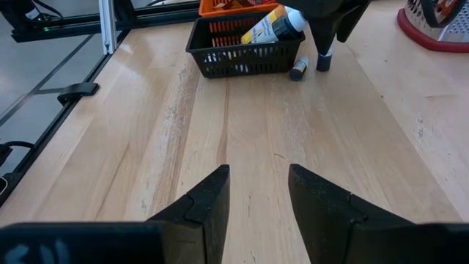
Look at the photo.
Projected onto the approach axis, the distance from the fingertips to the white cap at column 295, row 17 comes to 22.0 cm.
Relative to the end effector, the black basket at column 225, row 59 falls on the left.
The alignment correction needed for the white cap at column 295, row 17 in the gripper frame is 6.1 cm right and 8.6 cm up.
For the fingertips to be even with the black basket, the arm must advance 24.7 cm.
